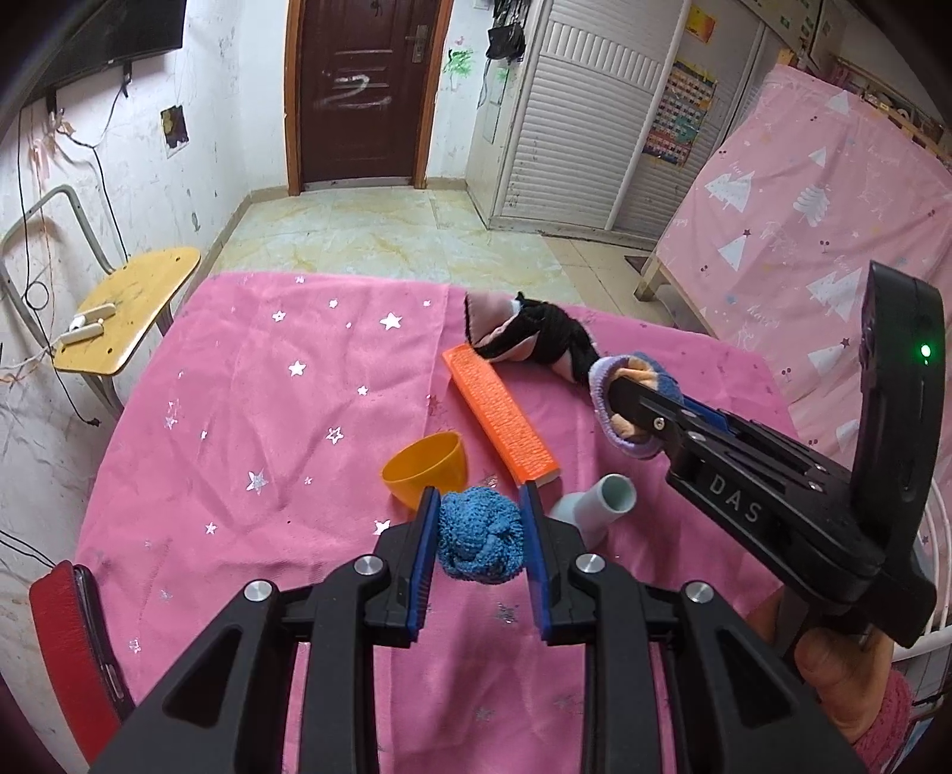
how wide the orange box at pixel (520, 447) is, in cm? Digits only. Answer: 2.3
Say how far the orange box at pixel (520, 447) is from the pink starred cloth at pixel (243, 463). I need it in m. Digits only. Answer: 0.151
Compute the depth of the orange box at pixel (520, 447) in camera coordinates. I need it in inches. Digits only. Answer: 7.2
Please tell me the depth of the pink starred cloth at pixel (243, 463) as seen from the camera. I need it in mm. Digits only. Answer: 169
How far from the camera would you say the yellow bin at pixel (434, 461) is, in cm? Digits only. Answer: 16.5
